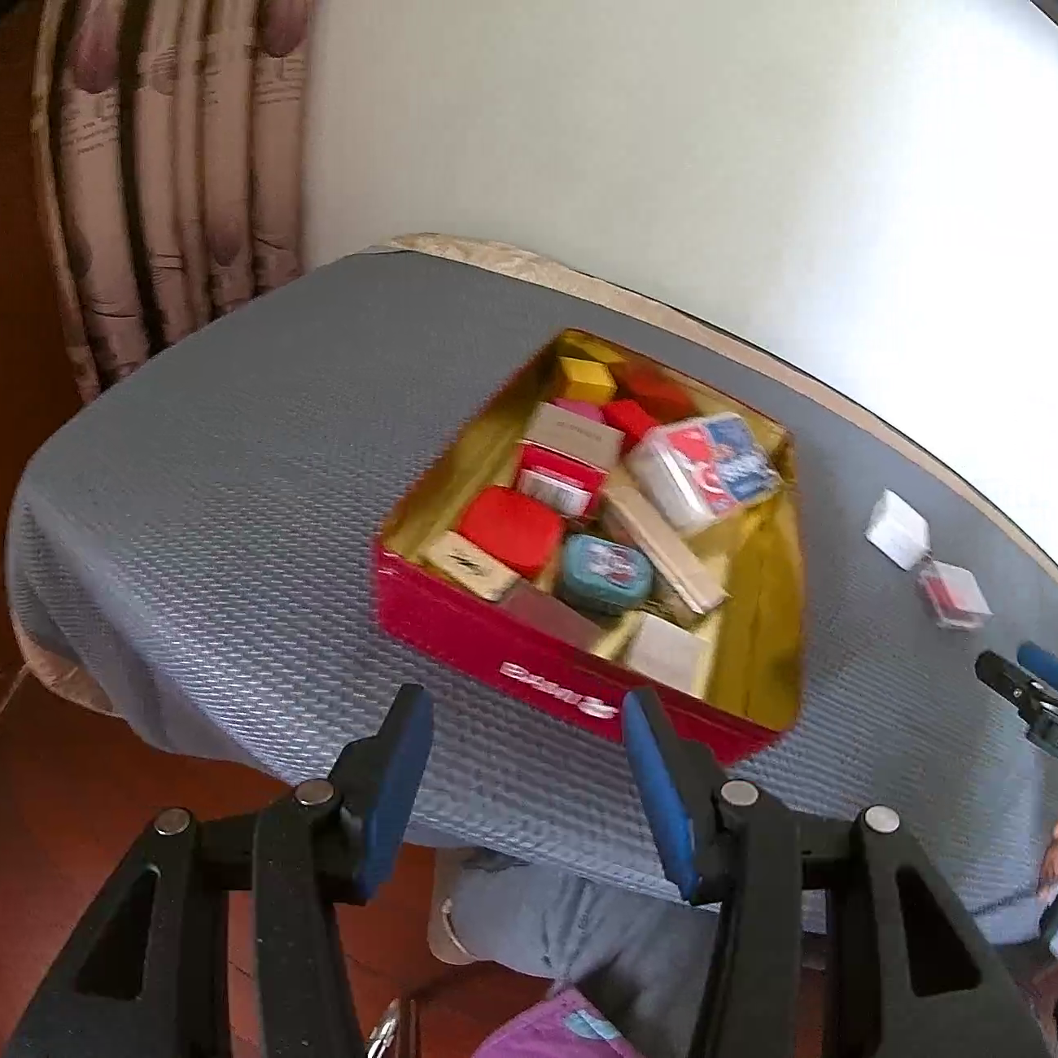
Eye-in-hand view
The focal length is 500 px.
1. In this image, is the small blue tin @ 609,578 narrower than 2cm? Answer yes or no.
no
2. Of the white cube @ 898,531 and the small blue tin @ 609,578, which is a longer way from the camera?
the white cube
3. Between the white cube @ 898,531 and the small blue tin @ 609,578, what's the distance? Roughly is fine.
11in
